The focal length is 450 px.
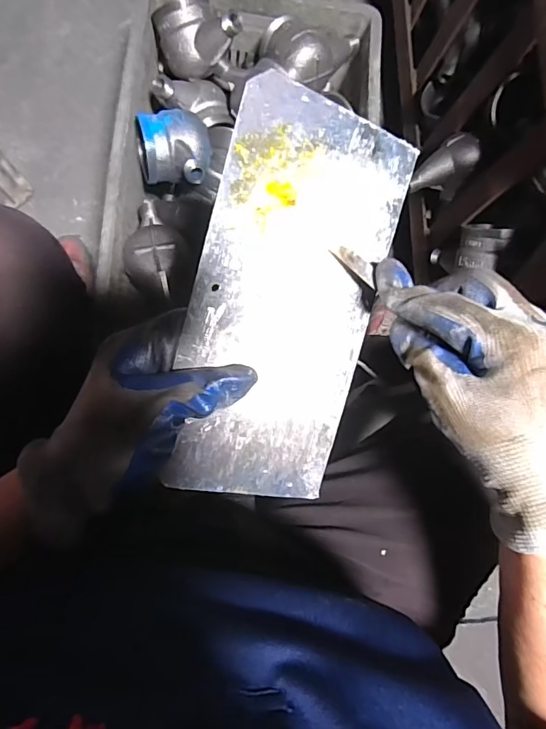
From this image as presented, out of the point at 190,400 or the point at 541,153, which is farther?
the point at 541,153

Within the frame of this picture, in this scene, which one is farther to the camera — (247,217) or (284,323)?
(284,323)

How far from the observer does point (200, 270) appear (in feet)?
0.803

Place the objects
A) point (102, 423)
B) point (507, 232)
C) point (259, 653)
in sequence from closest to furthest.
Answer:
point (259, 653) < point (102, 423) < point (507, 232)

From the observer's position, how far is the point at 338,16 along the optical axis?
0.601 meters

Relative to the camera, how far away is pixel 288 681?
19.2 cm

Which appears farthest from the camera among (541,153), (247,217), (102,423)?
(541,153)

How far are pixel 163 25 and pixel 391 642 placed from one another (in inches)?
26.98

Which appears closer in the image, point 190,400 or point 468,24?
point 190,400

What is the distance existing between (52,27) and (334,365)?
915 mm

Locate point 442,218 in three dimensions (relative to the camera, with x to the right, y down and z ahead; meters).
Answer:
(0.256, -0.220, 0.674)

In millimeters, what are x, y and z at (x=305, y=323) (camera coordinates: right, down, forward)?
(21, -26, 282)

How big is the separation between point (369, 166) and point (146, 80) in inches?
17.97

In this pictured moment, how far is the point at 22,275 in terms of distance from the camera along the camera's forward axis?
0.342m

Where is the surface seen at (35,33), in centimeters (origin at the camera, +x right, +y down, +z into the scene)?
(-42.8, -59.6, 80.7)

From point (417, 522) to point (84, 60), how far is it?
3.062 ft

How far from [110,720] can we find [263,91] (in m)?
0.281

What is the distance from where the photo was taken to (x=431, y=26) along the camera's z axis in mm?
709

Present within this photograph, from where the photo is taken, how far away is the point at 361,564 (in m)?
0.375

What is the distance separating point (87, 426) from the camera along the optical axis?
0.726 feet

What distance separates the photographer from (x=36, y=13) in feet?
2.668

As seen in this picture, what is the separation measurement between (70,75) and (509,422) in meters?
0.937

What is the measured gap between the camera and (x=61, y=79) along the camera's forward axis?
31.61 inches
